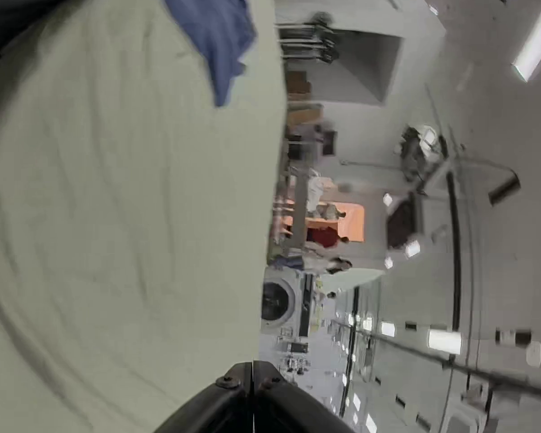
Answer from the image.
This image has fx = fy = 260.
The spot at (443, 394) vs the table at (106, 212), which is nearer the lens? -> The table at (106, 212).
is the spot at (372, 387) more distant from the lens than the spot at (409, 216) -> Yes.
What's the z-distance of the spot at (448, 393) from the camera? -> Approximately 4.86 metres.
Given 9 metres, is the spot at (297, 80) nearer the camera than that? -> Yes.
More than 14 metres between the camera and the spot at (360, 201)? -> No.
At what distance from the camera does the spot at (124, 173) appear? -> Approximately 0.26 metres.
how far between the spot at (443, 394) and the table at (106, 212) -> Approximately 8.70 metres.
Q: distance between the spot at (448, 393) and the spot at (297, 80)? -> Approximately 9.15 metres.
